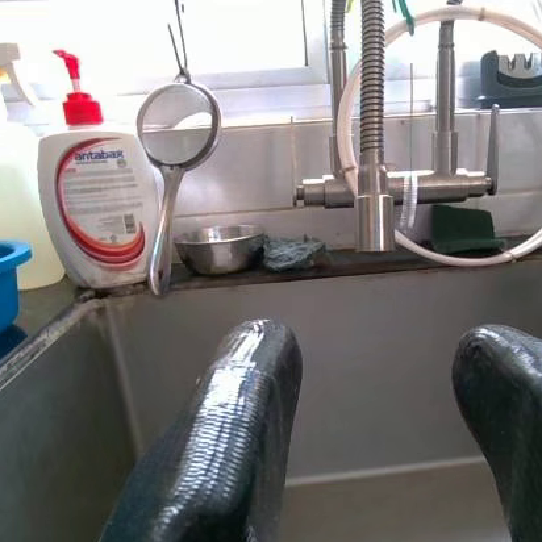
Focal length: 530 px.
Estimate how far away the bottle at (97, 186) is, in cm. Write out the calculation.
Real size ~ 18.4 cm
Edges: (76, 58), (114, 285)
Size in pixels = sqrt((114 - 76)**2 + (285 - 58)**2) = 230 px
Depth = focal length * real size / size in pixels = 530 * 18.4 / 230 = 42.4 cm
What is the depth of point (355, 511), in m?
0.511
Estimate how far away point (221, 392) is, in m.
0.070
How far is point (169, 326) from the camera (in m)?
0.476
